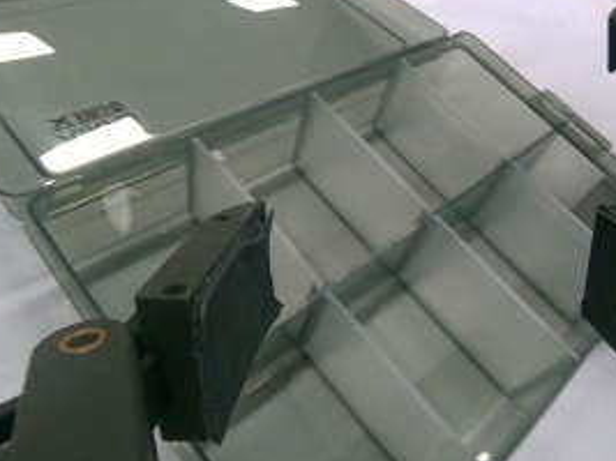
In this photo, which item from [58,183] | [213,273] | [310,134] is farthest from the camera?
[310,134]

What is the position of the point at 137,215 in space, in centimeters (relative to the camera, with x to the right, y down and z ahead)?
(-6.0, -0.5, 19.0)

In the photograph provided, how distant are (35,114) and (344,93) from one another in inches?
4.73

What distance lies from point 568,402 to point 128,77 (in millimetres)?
226

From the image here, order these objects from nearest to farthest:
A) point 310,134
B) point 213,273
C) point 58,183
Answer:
point 213,273 → point 58,183 → point 310,134

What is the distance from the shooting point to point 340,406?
0.538ft

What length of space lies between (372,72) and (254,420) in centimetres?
13.8

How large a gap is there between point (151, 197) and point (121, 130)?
3.7cm

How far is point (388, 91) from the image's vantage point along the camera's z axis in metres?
0.219

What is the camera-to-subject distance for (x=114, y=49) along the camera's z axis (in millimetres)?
237

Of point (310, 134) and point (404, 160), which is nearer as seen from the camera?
point (310, 134)

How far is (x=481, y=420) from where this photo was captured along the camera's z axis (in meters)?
0.169

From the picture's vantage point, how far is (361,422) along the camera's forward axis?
16.2 centimetres

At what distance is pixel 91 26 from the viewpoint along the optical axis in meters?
0.242

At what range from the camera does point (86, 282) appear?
0.175 meters

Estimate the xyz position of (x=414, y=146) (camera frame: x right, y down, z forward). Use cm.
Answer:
(4.8, -3.8, 22.3)

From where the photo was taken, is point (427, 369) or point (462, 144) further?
point (462, 144)

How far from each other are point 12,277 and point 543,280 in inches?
7.59

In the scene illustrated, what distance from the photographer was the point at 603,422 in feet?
0.576

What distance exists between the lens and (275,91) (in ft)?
0.796

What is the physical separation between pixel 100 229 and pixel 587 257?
17.7 centimetres

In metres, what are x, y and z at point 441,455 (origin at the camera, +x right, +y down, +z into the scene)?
(0.036, 0.061, 0.131)

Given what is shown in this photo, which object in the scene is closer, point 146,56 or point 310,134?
point 310,134
